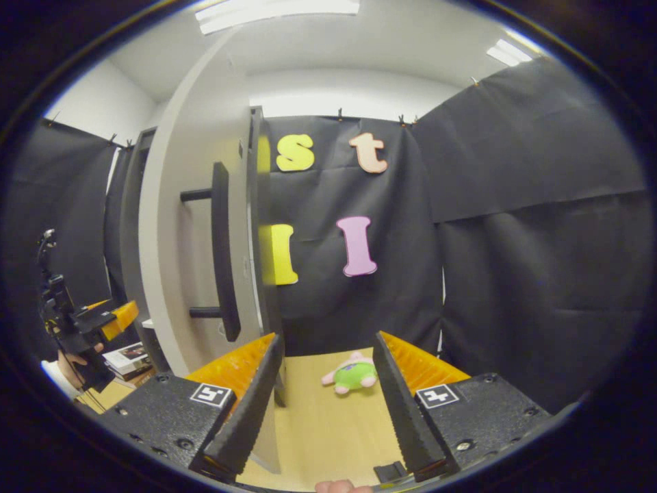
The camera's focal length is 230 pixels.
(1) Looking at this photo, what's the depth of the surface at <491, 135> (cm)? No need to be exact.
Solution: 57cm
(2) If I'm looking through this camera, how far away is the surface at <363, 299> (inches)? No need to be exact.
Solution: 38in
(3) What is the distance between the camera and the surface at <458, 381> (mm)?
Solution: 63mm
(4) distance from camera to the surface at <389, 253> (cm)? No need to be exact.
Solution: 97cm
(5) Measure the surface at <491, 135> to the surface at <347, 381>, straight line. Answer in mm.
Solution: 1112mm
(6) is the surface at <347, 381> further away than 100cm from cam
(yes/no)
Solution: no
